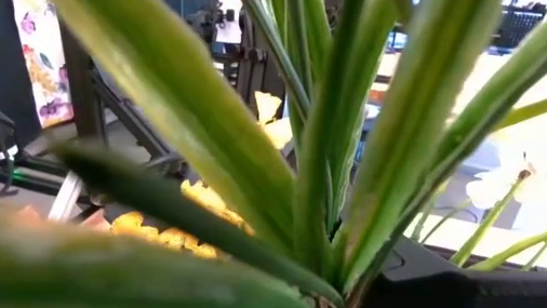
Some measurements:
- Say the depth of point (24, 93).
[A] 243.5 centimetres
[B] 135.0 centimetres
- [A] 243.5 centimetres
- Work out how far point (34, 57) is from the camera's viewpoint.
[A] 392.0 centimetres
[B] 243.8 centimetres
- [B] 243.8 centimetres
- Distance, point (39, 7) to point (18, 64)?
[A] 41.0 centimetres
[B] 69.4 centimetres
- [A] 41.0 centimetres
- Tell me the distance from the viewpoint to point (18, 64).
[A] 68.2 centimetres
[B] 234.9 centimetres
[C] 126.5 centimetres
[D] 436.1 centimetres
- [B] 234.9 centimetres
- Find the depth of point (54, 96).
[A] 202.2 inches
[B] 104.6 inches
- [B] 104.6 inches
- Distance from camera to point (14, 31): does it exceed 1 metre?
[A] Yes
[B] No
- [A] Yes
